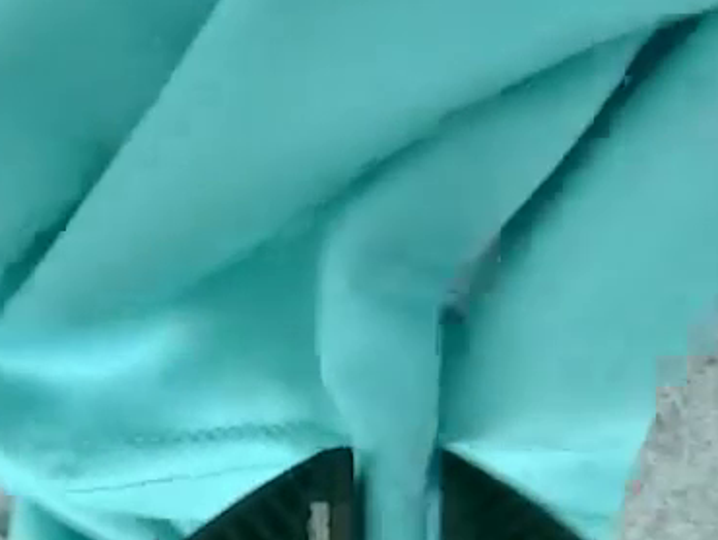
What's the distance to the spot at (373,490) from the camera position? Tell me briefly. About 0.129 meters from the camera.
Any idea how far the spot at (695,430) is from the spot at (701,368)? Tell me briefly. Best guess: 0.015 meters.
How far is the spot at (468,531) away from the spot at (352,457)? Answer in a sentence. It's about 0.024 meters.
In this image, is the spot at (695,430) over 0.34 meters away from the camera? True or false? False
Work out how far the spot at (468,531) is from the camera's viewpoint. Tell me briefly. Close to 0.112 meters.
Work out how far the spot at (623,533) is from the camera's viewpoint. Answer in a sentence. I'd say 0.188 meters.
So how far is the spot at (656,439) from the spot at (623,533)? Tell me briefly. Estimated: 0.024 meters.
